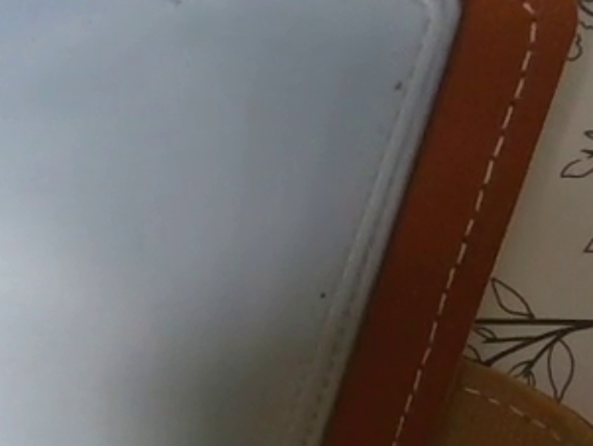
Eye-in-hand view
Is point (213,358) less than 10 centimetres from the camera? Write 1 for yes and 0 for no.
1
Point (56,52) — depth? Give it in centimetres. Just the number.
7.9
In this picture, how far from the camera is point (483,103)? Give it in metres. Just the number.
0.080
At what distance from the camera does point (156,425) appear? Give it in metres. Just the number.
0.086
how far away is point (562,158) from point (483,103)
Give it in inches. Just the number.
0.5
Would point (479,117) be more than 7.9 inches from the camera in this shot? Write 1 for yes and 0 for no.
0
